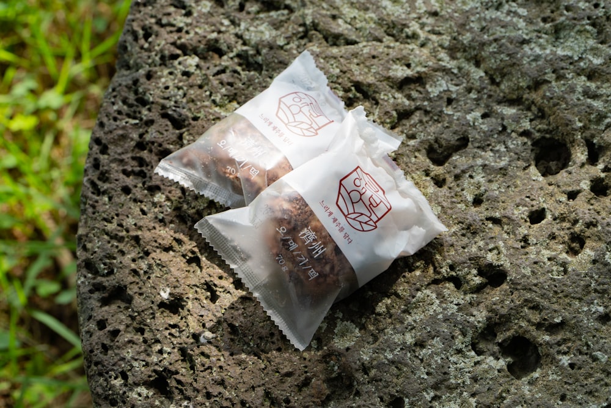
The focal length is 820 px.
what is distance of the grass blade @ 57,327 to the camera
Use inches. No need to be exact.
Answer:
roughly 27 in
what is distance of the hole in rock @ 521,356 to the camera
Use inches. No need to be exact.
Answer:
roughly 19 in
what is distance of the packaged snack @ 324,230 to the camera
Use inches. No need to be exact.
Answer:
roughly 19 in
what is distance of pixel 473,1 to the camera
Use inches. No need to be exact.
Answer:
roughly 22 in
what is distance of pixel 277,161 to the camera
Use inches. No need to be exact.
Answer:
roughly 19 in
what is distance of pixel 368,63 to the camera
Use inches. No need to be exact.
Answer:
roughly 21 in
